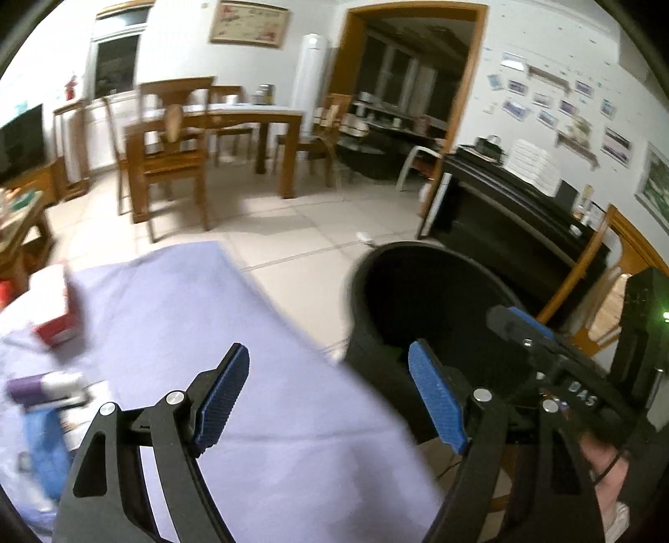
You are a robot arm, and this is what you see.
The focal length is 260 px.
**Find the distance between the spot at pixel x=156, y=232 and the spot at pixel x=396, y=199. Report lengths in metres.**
2.354 m

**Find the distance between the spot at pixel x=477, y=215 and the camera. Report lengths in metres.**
1.739 m

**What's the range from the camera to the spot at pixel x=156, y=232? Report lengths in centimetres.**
142.4 cm

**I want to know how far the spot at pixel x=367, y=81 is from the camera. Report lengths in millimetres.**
3337 mm

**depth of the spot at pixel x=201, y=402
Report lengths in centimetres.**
6.9 cm

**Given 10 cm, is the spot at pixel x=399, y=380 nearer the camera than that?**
no

